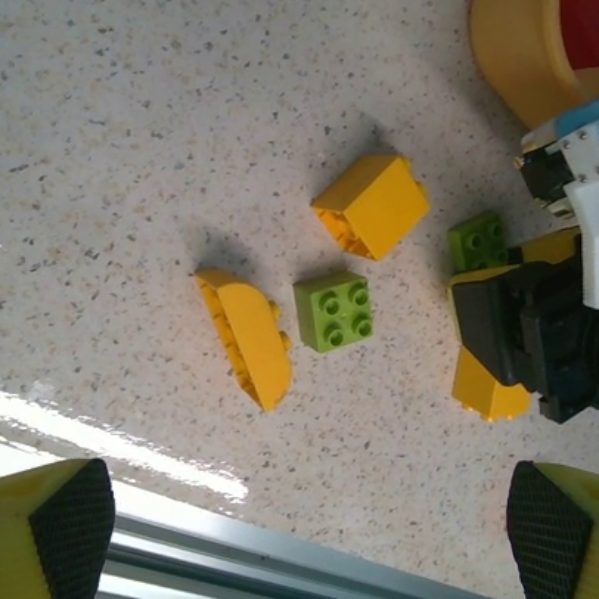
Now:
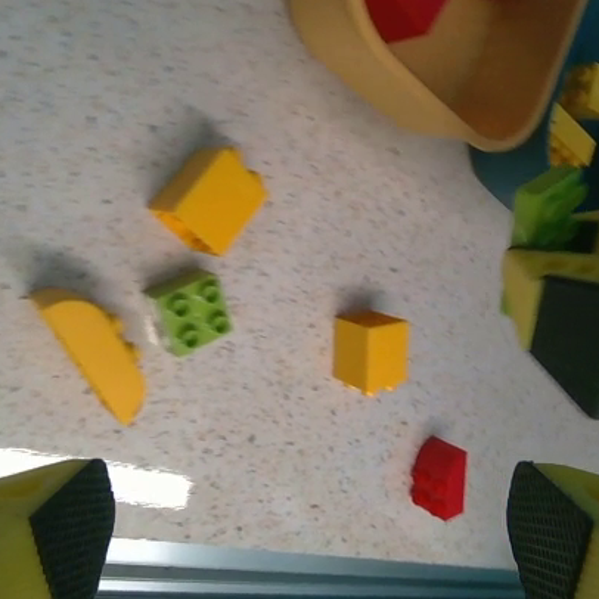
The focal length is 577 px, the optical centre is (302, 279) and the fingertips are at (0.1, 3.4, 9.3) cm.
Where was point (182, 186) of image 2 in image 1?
[351, 188]
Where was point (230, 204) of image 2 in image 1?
[395, 211]
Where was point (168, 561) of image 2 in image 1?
[266, 550]
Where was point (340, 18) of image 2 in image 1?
[529, 36]
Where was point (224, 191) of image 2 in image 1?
[391, 198]
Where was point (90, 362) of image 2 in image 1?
[247, 345]
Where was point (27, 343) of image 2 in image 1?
[186, 317]
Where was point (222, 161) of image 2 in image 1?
[392, 168]
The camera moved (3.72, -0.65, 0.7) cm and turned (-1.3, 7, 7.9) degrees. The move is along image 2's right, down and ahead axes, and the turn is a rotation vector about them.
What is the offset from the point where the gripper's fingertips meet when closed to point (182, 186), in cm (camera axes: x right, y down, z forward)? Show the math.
Same point in image 1: (351, 188)
Lens distortion: small
Corrected for the turn = (351, 188) rotated by (1.3, -7, -7.9) degrees = (267, 174)
Shift in x = 267 - 182 = 85 px
Pixels from centre = 267 - 302 = -35 px
Depth = (focal length * move right - pixels from centre * move ahead) / shift = (577 * 3.72 - (-35) * 0.7) / 85 = (2146.44 - (-24.5)) / 85 = 2170.94 / 85 = 25.5 cm
Right of the camera = (x - centre x) * depth / focal length = (182 - 302) * 25.5 / 577 = -5.3 cm
Down from the camera = (y - centre y) * depth / focal length = (186 - 279) * 25.5 / 577 = -4.1 cm
From the fingertips = (right, down, depth) - fingertips = (-5.3, -4.1, 25.5) - (0.1, 3.4, 9.3) = (-5.4, -7.5, 16.2) cm
Between the fingers? no
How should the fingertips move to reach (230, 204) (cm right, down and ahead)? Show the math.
Same point in image 1: (395, 211)
Lens distortion: small
Corrected for the turn = (395, 211) rotated by (1.3, -7, -7.9) degrees = (313, 191)
Shift in x = 313 - 230 = 83 px
Pixels from centre = 313 - 302 = 11 px
Depth = (focal length * move right - pixels from centre * move ahead) / shift = (577 * 3.72 - 11 * 0.7) / 83 = (2146.44 - 7.7) / 83 = 2138.74 / 83 = 25.8 cm
Right of the camera = (x - centre x) * depth / focal length = (230 - 302) * 25.8 / 577 = -3.2 cm
Down from the camera = (y - centre y) * depth / focal length = (204 - 279) * 25.8 / 577 = -3.4 cm
From the fingertips = (right, down, depth) - fingertips = (-3.2, -3.4, 25.8) - (0.1, 3.4, 9.3) = (-3.3, -6.8, 16.5) cm
Between the fingers? no
